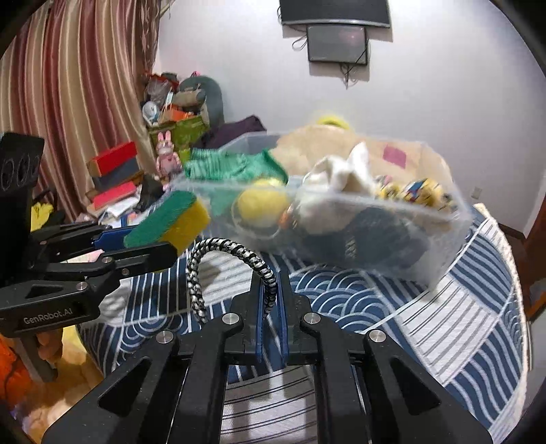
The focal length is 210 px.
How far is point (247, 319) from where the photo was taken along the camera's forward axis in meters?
0.079

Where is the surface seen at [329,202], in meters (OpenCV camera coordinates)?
(0.040, -0.015, 0.131)

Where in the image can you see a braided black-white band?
[235,249]

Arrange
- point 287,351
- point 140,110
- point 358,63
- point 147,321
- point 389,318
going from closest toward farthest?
point 287,351 → point 389,318 → point 147,321 → point 358,63 → point 140,110

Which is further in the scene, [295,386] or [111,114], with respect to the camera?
[111,114]

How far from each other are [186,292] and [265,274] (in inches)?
4.36

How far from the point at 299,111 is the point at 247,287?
1.532 meters

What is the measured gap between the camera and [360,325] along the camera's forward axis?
0.126 metres

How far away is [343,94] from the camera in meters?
1.166

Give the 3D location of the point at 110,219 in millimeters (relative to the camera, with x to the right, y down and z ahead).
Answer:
(-609, -29, 654)

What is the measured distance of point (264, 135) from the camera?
28.4cm

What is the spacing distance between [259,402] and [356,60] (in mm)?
1522

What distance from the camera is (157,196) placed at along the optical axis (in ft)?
2.219

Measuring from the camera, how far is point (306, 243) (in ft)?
0.548

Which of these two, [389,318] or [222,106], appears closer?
[389,318]

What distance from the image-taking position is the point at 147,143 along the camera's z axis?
1478 millimetres

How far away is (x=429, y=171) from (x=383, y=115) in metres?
0.858

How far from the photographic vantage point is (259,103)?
145.8 centimetres
